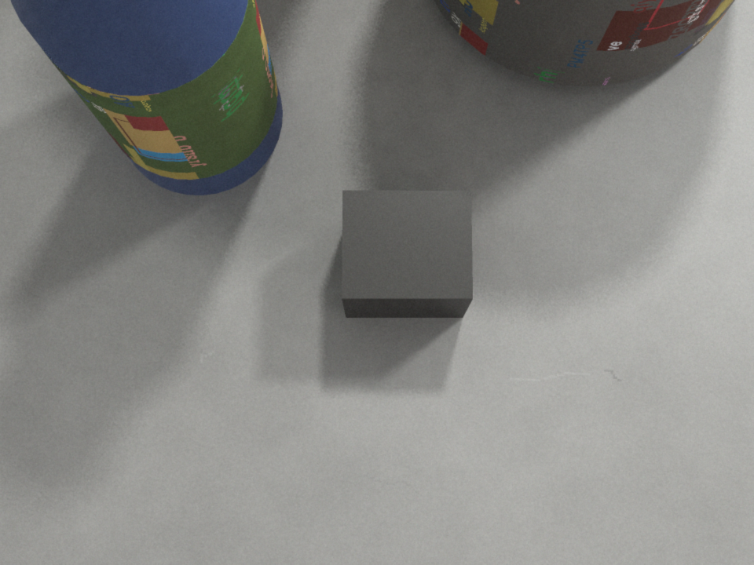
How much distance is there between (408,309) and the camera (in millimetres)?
250

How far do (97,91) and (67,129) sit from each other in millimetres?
78

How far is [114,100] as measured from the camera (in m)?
0.202

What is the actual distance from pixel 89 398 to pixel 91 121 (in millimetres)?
72

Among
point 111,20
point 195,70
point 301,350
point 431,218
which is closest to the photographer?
point 111,20

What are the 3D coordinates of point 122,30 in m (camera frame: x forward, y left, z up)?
(0.178, 0.043, 0.043)

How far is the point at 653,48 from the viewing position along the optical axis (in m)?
0.248

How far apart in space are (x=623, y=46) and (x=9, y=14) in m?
0.160

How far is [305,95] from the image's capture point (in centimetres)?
27.4

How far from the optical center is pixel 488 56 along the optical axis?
269mm

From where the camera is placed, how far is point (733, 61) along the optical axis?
27.5 cm

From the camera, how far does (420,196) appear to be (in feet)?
0.784

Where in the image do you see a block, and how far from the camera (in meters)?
(407, 253), 0.237 meters

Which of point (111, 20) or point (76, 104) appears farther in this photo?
point (76, 104)

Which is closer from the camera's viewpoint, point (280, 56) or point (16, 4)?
point (16, 4)

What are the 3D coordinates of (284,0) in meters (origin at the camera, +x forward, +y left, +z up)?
(0.279, 0.025, 0.075)

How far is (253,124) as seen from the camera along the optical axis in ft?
0.793

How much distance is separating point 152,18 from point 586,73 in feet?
0.400
